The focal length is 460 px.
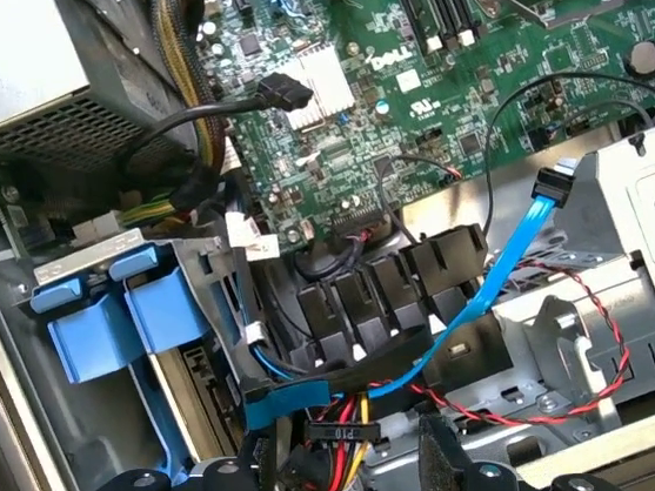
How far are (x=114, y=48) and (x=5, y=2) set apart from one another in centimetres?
5.1

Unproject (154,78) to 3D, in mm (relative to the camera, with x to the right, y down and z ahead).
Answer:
(-101, -98, 267)

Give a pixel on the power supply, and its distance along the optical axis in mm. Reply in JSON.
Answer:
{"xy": [17, 72], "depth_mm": 158}

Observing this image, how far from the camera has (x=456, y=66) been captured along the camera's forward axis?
30.8 cm

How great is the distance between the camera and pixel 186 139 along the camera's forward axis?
28.6cm

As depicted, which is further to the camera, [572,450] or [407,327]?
[407,327]

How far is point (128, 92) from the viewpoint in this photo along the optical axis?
20.3 cm

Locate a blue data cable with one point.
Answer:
(499,273)

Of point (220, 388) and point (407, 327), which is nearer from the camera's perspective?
point (220, 388)

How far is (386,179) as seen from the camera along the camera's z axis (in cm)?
31.0

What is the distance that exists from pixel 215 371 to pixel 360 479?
8.9 centimetres

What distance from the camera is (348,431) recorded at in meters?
0.146

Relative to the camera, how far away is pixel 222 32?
0.996ft

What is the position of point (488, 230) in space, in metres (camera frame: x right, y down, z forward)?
(0.111, -0.010, 0.324)

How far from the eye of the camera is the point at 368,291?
0.238 meters

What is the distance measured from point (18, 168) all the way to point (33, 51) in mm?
58

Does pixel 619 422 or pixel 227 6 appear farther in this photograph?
pixel 227 6

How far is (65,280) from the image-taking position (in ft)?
0.563

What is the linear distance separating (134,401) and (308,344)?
0.304ft
